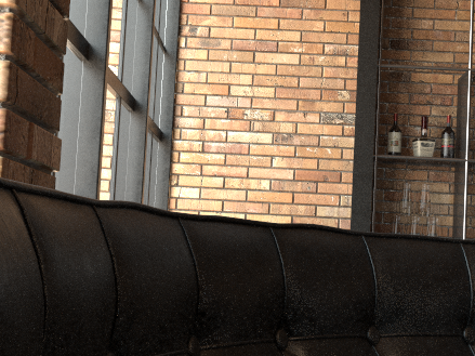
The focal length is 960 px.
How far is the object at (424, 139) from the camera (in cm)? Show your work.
Edge pixels: (424, 115), (424, 157)
Actual size ≈ 27.1 cm
Size in the image = 157 - 115 = 42 px
Depth = focal length · actual size / size in the image = 960 · 27.1 / 42 = 619.4 cm
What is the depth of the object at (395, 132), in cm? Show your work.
Edge pixels: (395, 114), (393, 155)
Actual size ≈ 26.5 cm
Size in the image = √((395 - 393)² + (155 - 114)²) = 41 px
Depth = focal length · actual size / size in the image = 960 · 26.5 / 41 = 620.5 cm
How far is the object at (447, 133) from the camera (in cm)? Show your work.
Edge pixels: (448, 114), (448, 158)
Actual size ≈ 27.6 cm
Size in the image = 158 - 114 = 44 px
Depth = focal length · actual size / size in the image = 960 · 27.6 / 44 = 602.2 cm
